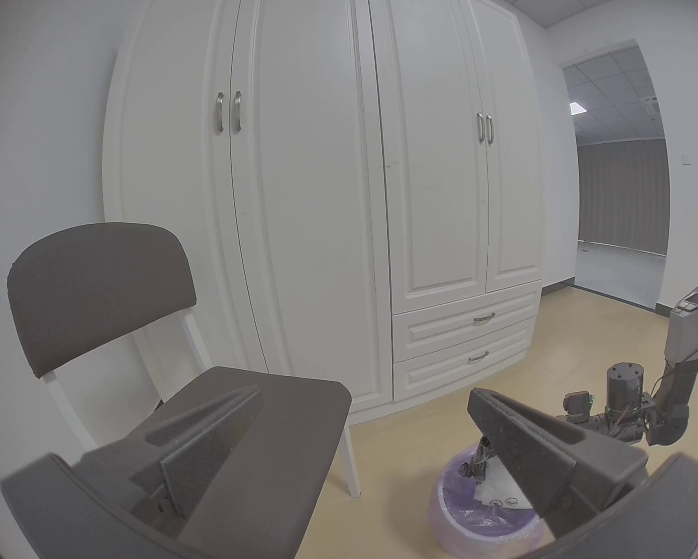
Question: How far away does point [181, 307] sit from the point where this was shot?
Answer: 45.4 centimeters.

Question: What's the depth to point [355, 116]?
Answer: 53.7 centimeters.

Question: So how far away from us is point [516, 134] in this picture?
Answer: 66.0 centimeters.

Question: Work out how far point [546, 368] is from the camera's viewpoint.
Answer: 86.7 centimeters.

